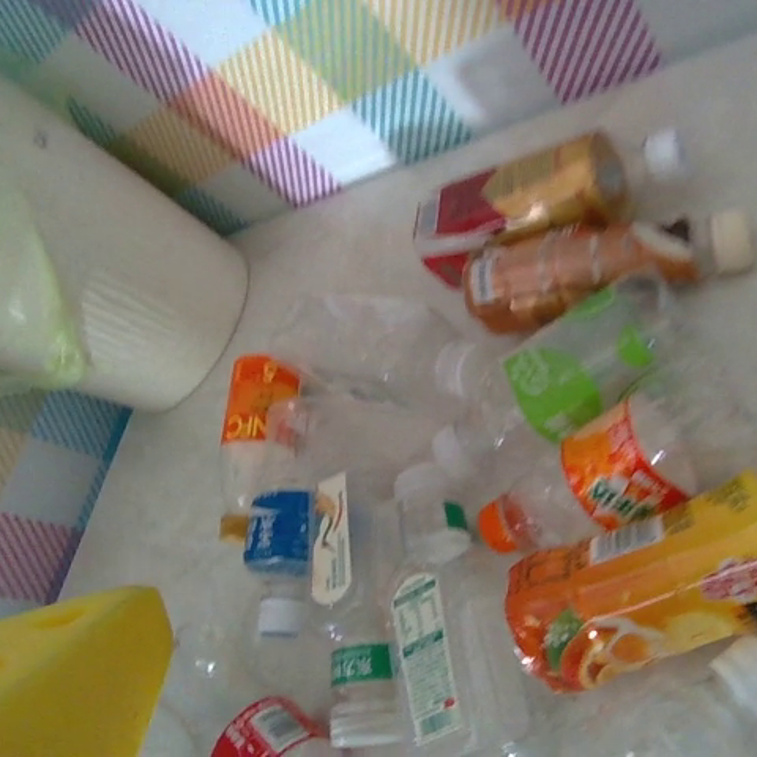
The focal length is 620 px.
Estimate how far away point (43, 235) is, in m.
0.518
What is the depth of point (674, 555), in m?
0.248
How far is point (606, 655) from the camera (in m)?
0.259
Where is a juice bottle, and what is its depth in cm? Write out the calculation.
Position in the image: (521, 284)
Endpoints: (465, 300), (748, 229)
Size in pixels = sqrt((748 - 465)^2 + (300 - 229)^2) = 292 px
Real size: about 16.2 cm
Depth = focal length * real size / size in pixels = 620 * 16.2 / 292 = 34.4 cm
